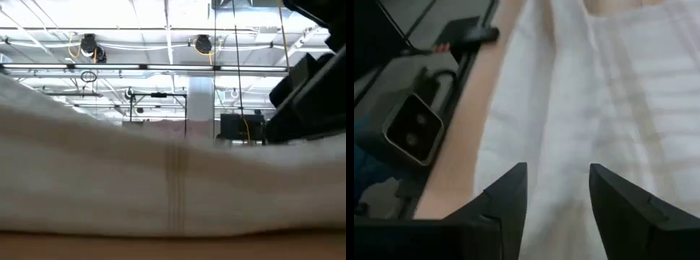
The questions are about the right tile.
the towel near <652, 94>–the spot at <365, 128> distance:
7.9 inches
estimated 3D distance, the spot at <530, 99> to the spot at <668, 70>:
4.5 inches
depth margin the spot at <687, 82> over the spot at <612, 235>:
3.6 inches
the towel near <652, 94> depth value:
6.8 inches
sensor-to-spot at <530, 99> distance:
7.6 inches
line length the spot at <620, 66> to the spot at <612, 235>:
6.3 inches
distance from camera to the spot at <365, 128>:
6.0 inches
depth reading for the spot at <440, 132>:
7.7 inches
